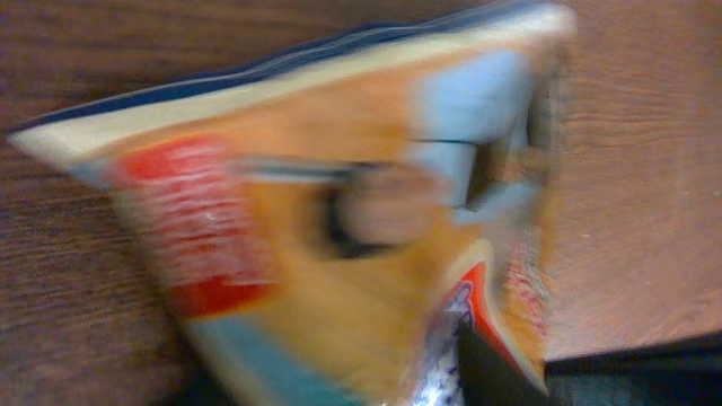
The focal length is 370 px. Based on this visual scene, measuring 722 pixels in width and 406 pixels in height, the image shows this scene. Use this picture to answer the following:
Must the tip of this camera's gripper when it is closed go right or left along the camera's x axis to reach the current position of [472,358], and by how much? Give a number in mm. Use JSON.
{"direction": "right", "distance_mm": 22}

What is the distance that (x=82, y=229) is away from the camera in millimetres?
74

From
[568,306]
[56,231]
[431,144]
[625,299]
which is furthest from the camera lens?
[625,299]

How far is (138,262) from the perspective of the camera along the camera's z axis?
8.0 cm

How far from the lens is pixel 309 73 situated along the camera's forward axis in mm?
96

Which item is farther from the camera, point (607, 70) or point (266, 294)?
point (607, 70)

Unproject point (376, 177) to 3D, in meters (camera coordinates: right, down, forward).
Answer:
(0.004, -0.008, 0.109)

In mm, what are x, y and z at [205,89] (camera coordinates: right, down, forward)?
(-36, -26, 83)

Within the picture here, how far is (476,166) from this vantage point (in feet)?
0.454

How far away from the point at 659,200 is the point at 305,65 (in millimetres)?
285

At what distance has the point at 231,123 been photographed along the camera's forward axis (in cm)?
8.5

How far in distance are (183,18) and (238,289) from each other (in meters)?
0.063

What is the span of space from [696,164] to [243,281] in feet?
1.258

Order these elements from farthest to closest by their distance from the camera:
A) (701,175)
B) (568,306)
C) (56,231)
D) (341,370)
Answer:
1. (701,175)
2. (568,306)
3. (341,370)
4. (56,231)

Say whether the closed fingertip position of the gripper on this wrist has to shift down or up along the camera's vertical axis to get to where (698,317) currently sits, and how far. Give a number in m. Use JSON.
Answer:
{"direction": "down", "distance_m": 0.076}

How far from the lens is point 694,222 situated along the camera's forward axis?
315 millimetres

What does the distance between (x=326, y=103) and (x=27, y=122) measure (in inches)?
2.47

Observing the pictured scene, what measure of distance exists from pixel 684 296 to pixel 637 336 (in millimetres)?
103

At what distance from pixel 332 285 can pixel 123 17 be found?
3.09 inches

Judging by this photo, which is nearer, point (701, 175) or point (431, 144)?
point (431, 144)

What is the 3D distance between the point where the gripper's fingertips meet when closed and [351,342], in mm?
7

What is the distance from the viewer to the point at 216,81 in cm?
8.5

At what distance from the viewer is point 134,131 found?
0.247 ft

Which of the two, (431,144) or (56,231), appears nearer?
(56,231)

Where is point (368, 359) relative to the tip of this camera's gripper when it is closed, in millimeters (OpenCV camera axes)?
(3, 9, 6)

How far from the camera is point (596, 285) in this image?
21.3cm

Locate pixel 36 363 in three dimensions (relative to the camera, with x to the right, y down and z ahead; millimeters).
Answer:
(-65, 32, 72)
